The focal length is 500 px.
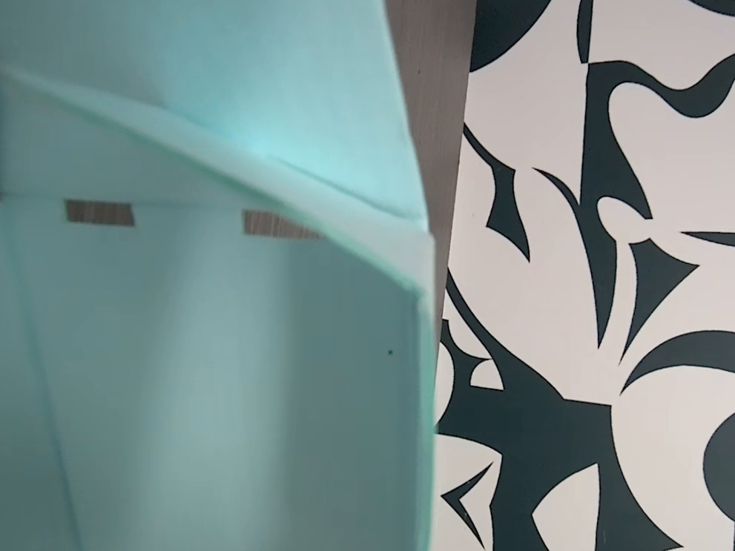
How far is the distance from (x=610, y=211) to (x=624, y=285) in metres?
0.073

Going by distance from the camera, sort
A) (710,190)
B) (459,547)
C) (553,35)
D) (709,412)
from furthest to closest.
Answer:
(553,35) > (459,547) > (710,190) > (709,412)

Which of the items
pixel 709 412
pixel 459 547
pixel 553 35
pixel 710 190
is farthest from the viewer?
pixel 553 35

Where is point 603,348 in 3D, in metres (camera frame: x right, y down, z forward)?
(0.238, 0.070, 0.476)

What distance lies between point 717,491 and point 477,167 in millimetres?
390

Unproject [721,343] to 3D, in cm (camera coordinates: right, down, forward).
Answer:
(33.3, 6.0, 43.2)

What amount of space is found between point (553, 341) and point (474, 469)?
153 millimetres

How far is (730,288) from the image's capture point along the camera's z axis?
1.435 feet

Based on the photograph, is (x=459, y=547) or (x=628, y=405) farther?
(x=459, y=547)

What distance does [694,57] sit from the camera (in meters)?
0.488

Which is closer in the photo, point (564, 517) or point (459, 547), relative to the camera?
point (564, 517)

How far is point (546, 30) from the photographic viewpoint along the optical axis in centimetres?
55.8

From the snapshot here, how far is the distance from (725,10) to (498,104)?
0.752ft

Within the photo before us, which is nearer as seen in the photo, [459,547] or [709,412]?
[709,412]

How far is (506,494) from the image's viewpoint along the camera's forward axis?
0.490 m

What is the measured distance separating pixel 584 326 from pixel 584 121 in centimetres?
20.4

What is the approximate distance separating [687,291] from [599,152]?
0.160 meters

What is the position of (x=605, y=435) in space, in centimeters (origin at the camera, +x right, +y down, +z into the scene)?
(23.8, 15.1, 46.1)

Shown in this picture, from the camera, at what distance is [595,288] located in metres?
0.490

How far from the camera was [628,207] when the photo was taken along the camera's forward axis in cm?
49.0

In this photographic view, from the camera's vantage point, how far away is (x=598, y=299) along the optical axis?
1.598 ft

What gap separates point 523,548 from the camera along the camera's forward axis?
473 millimetres

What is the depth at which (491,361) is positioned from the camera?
1.707 feet
